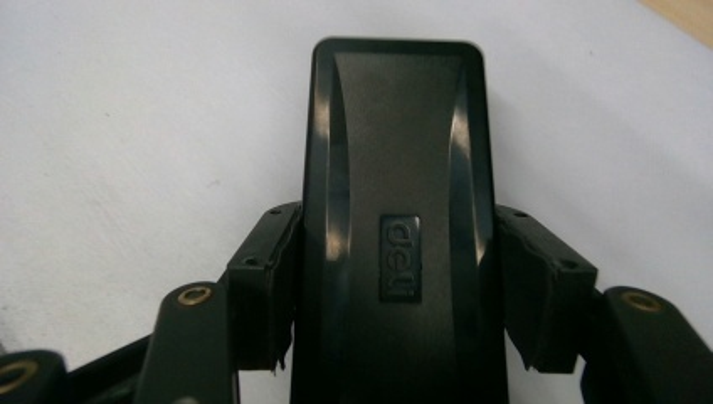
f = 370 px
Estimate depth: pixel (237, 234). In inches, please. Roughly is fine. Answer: 5 in
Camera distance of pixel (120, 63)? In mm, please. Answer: 141 mm
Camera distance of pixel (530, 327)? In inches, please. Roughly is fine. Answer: 3 in
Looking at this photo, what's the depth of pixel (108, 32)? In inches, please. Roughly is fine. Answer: 6 in
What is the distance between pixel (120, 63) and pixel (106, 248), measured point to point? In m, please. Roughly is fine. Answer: 0.07 m
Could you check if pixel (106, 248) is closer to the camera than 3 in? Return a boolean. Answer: False
